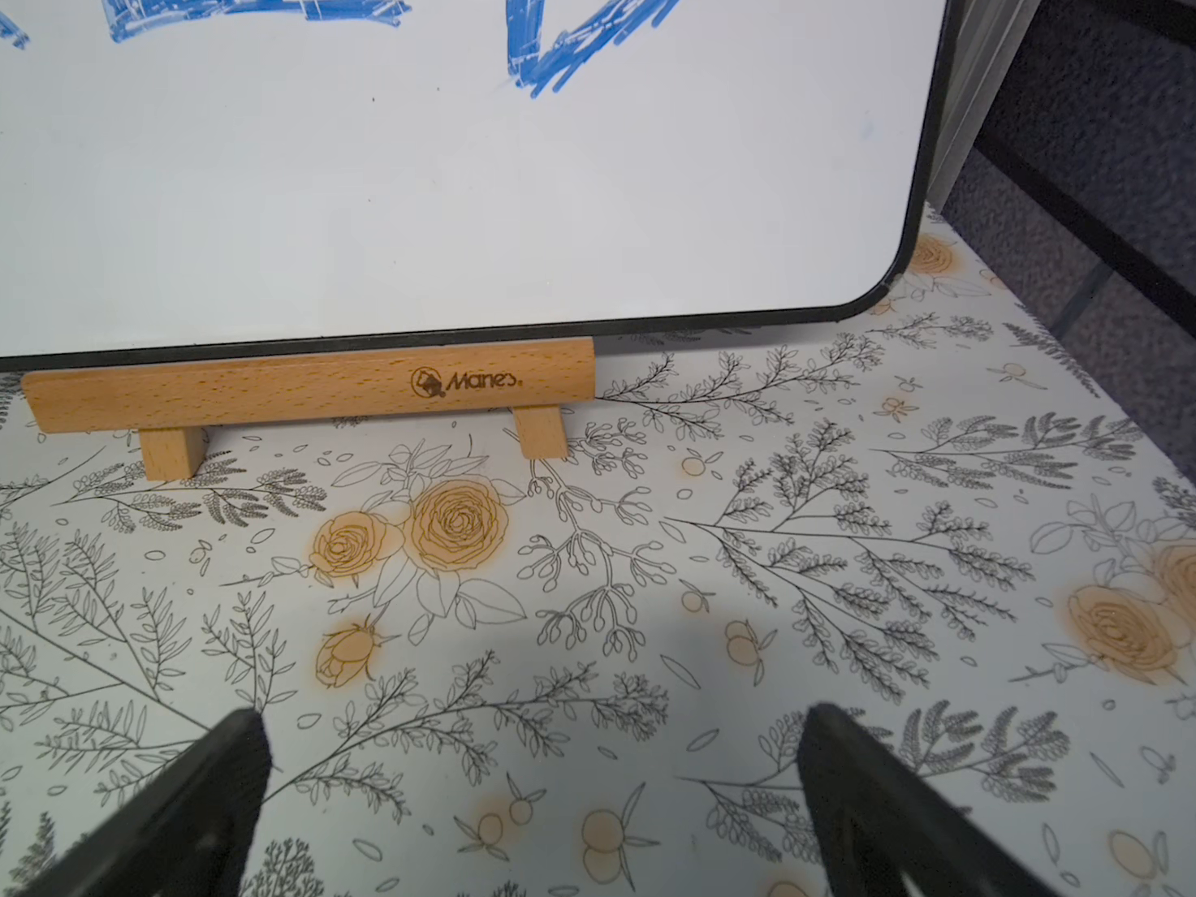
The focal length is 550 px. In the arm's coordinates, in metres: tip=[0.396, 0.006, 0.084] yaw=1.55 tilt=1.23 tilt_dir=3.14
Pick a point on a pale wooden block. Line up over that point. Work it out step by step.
Pale wooden block: at (533, 424)
Spot straight below the gripper: (544, 824)
Error right in the picture ≈ -0.002 m
Error up in the picture ≈ 0.121 m
Picture right, in the arm's axes = (cos(yaw), sin(yaw)) = (cos(1.55), sin(1.55)) = (0.021, 1.000)
Picture up, in the arm's axes = (-sin(yaw), cos(yaw)) = (-1.000, 0.021)
Move = error right · picture right + error up · picture up = -0.002 · (0.021, 1.000) + 0.121 · (-1.000, 0.021) = (-0.121, 0.001) m
New position = tip + move = (0.396, 0.006) + (-0.121, 0.001) = (0.275, 0.007) m
Length of the move = √((-0.121)² + 0.001²) = 0.121 m
Lined up before moving (within 0.02 m)? 0.121 ≥ 0.02, so no
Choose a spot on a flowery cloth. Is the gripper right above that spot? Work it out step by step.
Flowery cloth: at (869, 515)
Spot straight below the gripper: (544, 824)
Error right in the picture ≈ 0.121 m
Error up in the picture ≈ 0.089 m
Picture right, in the arm's axes = (cos(yaw), sin(yaw)) = (cos(1.55), sin(1.55)) = (0.021, 1.000)
Picture up, in the arm's axes = (-sin(yaw), cos(yaw)) = (-1.000, 0.021)
Move = error right · picture right + error up · picture up = 0.121 · (0.021, 1.000) + 0.089 · (-1.000, 0.021) = (-0.086, 0.123) m
New position = tip + move = (0.396, 0.006) + (-0.086, 0.123) = (0.310, 0.129) m
Length of the move = √((-0.086)² + 0.123²) = 0.150 m
Lined up (within 0.02 m)? 0.150 ≥ 0.02, so no
